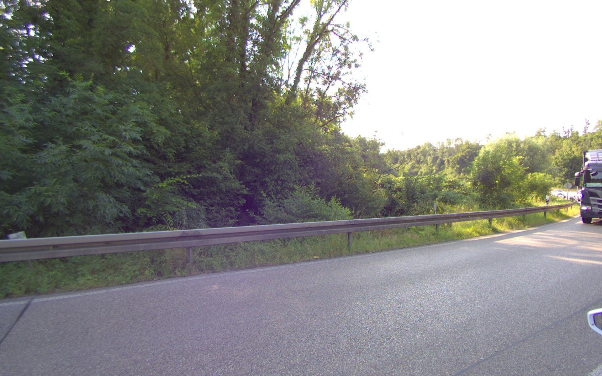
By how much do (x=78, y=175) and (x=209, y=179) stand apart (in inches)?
245

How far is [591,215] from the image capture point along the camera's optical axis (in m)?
19.3

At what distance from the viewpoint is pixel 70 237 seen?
187 inches

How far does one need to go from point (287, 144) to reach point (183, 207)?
7.58 m

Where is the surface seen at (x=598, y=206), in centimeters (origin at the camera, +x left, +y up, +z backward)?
(-1494, -78, -1561)

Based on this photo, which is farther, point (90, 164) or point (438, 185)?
point (438, 185)

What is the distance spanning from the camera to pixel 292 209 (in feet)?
37.8

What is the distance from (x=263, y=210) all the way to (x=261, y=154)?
3.69 m

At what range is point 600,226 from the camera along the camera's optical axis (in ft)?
44.5

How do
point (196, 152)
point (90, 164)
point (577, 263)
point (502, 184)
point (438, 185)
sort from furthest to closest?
point (438, 185)
point (502, 184)
point (196, 152)
point (577, 263)
point (90, 164)

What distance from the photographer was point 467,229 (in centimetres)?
1115

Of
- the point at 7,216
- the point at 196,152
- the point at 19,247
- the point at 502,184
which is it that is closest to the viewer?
the point at 19,247

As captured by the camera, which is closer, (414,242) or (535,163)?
(414,242)

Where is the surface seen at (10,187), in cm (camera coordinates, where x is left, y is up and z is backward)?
(577, 5, -609)

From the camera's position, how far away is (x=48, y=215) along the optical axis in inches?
215

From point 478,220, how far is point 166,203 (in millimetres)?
11726

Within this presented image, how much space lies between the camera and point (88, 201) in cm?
592

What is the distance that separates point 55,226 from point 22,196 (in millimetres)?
666

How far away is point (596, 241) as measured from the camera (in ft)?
30.8

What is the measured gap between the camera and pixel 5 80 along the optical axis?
7.57 m

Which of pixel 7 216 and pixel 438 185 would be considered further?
pixel 438 185

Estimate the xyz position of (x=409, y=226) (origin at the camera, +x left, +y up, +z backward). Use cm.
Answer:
(-355, -116, -1039)

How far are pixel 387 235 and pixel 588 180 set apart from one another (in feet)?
46.2
